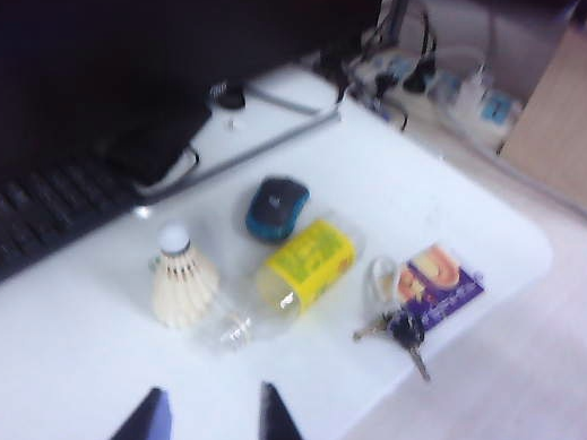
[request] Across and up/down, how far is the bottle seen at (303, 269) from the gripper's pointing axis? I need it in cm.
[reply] right 4.1 centimeters; down 21.2 centimeters
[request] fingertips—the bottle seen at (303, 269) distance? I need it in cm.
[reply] approx. 38.4 centimeters
